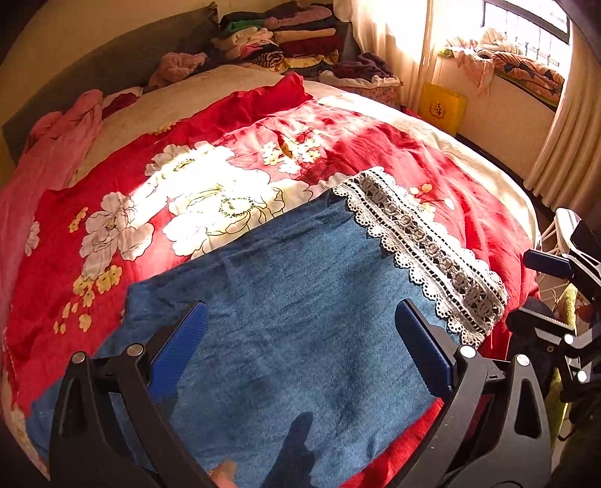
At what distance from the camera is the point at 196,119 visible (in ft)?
1.241

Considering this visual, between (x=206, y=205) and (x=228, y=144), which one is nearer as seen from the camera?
(x=206, y=205)

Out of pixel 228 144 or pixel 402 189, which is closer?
pixel 402 189

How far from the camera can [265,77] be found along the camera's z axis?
0.805 metres

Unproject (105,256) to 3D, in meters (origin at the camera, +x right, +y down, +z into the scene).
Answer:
(-0.246, 0.021, 0.216)

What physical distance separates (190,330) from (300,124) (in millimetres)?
390

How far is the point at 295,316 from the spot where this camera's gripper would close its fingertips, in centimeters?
4.6

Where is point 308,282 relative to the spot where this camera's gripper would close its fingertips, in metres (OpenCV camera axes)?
(0.007, -0.001, 0.053)

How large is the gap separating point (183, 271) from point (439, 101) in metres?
1.659

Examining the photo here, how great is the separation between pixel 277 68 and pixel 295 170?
56.47 inches

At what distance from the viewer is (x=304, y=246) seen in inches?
7.87

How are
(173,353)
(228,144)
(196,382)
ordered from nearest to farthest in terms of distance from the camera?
(173,353), (196,382), (228,144)

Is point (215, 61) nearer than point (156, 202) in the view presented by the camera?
No

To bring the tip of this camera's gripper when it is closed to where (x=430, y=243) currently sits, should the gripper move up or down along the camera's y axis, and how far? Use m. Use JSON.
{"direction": "up", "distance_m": 0.032}

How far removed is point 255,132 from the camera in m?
0.384

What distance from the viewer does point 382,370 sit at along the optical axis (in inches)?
5.57

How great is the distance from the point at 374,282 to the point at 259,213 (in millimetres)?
143

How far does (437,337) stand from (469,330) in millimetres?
124

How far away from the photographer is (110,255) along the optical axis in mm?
216

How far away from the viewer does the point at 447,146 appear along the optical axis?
1.200ft

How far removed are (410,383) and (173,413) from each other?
0.578 feet

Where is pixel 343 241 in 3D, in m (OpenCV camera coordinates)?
(0.039, 0.001, 0.204)

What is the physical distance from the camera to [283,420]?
12.4cm

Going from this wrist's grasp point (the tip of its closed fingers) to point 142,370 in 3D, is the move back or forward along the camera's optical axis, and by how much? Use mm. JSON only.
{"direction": "back", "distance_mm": 76}

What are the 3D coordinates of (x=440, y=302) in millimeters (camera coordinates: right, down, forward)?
(118, 53, 163)

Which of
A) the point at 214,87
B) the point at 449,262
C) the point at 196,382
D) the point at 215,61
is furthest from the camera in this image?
the point at 215,61

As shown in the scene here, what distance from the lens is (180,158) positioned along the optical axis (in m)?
0.336
